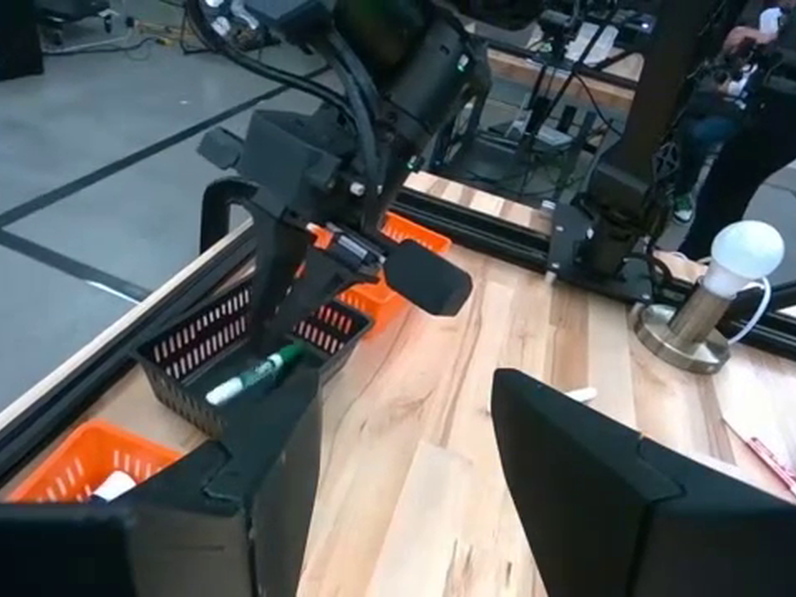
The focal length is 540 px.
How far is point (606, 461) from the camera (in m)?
0.068
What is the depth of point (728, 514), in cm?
4.8
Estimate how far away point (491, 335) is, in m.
0.541
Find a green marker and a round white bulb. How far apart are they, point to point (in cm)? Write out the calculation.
Green marker: pixel (244, 380), depth ~ 42.3 cm
Round white bulb: pixel (748, 242), depth ~ 50.0 cm
Offset across the image ~ 47.0 cm
Depth offset = 50.0 - 42.3 = 7.7 cm
Total distance = sqrt(offset across the image**2 + depth offset**2) = sqrt(47.0**2 + 7.7**2) = 47.6 cm
